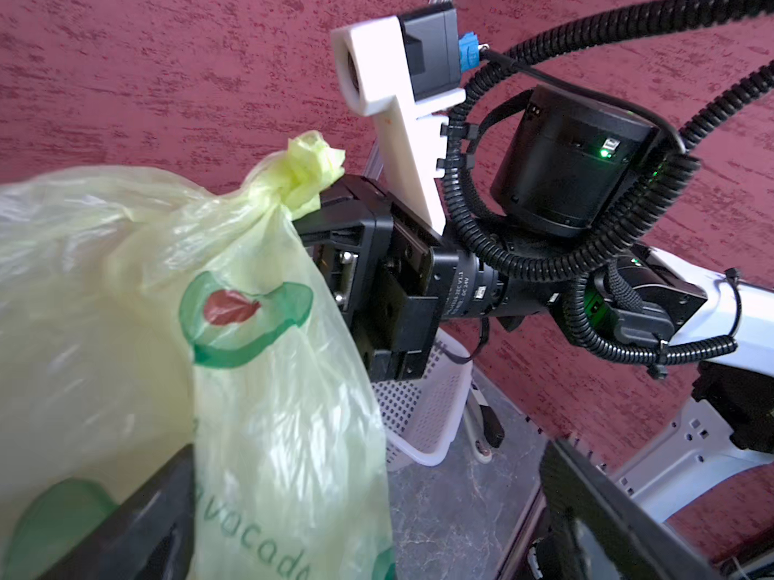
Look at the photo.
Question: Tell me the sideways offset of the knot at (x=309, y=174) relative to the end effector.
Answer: Left by 2.2 centimetres.

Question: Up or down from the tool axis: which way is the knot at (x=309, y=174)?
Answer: Up.

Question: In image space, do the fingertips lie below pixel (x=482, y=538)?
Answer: No.

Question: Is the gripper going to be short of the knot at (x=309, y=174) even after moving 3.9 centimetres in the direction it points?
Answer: Yes.

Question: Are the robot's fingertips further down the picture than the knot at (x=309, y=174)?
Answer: Yes.

